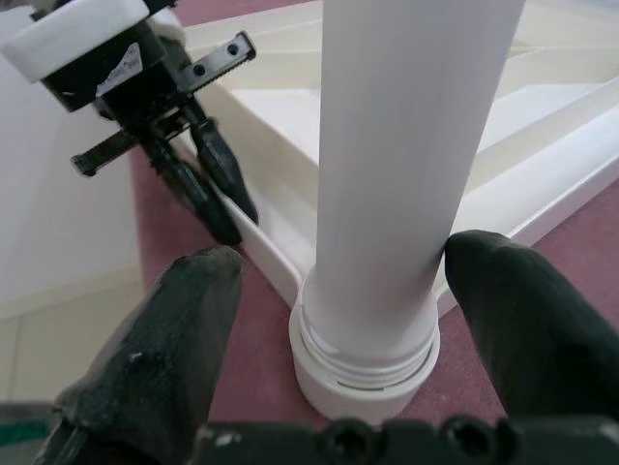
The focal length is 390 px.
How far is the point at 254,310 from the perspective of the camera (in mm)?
184

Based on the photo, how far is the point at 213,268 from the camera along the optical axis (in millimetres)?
81

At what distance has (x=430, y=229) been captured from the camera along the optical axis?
89 mm

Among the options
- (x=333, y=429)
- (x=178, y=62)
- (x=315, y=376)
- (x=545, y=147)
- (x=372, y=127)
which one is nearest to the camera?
(x=333, y=429)

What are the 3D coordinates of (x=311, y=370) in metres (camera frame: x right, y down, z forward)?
(0.000, 0.046, 0.122)

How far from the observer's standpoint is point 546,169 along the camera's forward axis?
270mm

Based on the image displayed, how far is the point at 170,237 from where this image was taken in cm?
21.3

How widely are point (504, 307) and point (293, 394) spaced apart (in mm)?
99

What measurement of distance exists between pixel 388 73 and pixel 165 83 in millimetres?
140

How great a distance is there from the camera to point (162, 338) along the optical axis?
60mm

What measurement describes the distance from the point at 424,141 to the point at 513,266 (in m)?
0.030

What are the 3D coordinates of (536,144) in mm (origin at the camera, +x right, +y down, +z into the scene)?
(161, -57, 282)

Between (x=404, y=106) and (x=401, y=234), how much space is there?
0.029m

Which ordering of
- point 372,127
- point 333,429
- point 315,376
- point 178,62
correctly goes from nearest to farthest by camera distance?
point 333,429 → point 372,127 → point 315,376 → point 178,62

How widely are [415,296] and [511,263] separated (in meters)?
0.030

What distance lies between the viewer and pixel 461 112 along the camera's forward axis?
0.245 ft

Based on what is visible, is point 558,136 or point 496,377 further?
point 558,136

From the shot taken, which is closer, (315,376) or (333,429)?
(333,429)

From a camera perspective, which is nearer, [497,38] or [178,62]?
[497,38]

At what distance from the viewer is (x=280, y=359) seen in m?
0.163

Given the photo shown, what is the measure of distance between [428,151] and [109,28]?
0.372ft

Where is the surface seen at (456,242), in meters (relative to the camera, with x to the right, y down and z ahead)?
(0.035, 0.004, 0.095)

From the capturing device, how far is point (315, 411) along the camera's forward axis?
14.1 centimetres
